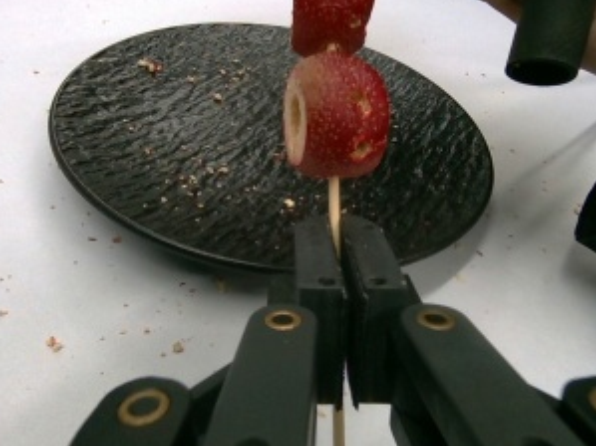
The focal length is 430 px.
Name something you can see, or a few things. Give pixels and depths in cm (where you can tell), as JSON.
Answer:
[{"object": "round black plate", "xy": [166, 138], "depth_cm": 20.2}, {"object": "thin wooden skewer", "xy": [331, 200]}]

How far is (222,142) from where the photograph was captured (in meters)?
0.210

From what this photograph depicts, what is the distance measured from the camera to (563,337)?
0.169 m

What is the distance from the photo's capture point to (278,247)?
15.5cm

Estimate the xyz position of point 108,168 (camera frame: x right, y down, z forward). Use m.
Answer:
(-0.075, -0.022, 0.170)

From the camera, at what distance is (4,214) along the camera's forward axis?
168 millimetres

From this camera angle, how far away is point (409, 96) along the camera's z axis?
0.258 meters

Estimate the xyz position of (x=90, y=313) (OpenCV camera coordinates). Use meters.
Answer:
(-0.070, 0.031, 0.144)

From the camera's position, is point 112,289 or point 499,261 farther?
point 499,261

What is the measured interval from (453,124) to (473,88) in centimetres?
10.9

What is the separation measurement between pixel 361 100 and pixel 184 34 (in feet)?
0.715

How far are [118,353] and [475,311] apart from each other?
133 mm

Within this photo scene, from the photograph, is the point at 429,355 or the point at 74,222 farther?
the point at 74,222

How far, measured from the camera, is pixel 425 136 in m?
0.234

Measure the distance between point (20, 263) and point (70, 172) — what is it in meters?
0.038

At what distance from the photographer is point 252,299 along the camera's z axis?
0.159 metres

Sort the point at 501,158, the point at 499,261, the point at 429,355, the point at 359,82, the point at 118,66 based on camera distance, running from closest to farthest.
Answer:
the point at 429,355, the point at 359,82, the point at 499,261, the point at 118,66, the point at 501,158

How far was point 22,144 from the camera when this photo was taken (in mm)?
200
